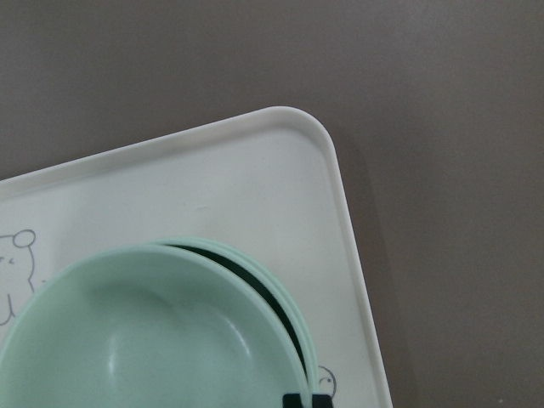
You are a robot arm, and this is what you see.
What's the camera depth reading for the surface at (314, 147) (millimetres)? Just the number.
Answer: 240
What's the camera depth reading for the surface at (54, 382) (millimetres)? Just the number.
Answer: 204
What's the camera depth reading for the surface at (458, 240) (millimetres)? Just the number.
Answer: 225
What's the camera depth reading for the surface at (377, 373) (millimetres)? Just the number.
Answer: 227
